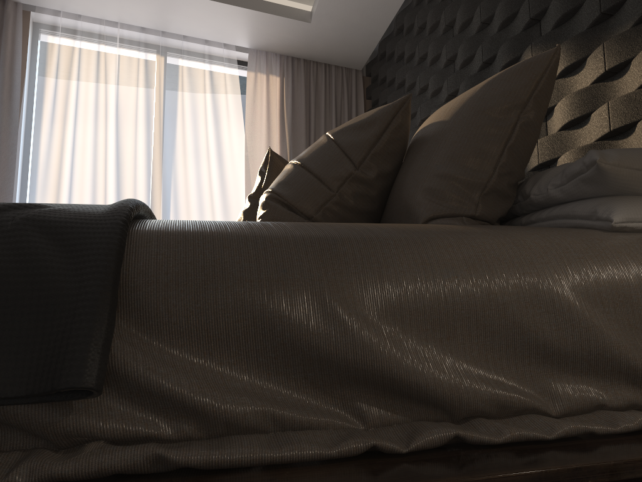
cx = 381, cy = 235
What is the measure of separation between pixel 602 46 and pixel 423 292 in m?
1.37

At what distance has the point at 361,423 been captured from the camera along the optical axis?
0.75m

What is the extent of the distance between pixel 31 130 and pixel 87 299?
3587 mm

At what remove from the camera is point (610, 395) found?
0.85 metres

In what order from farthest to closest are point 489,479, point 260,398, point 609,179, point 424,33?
point 424,33, point 609,179, point 260,398, point 489,479

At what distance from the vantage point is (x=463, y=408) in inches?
30.1

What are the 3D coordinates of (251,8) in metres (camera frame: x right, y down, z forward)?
(-0.88, -1.54, 3.75)

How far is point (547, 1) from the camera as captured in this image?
2.12 metres

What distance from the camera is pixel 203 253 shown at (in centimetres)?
74

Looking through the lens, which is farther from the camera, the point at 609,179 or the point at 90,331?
the point at 609,179

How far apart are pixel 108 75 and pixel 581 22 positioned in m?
3.27

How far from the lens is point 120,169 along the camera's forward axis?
3755mm

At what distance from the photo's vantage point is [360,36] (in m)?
4.12

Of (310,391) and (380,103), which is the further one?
(380,103)

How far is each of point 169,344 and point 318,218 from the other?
78 centimetres

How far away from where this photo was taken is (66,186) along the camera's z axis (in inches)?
144

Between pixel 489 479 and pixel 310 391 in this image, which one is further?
pixel 310 391

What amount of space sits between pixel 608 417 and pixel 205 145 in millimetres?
3735

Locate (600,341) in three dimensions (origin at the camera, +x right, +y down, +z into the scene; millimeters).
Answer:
(334, 161, 842)

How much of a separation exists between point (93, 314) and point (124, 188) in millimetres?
3432

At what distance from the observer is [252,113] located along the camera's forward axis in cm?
422

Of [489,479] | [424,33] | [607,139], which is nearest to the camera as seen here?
[489,479]

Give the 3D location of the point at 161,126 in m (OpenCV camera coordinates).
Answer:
(-1.58, -0.78, 3.96)
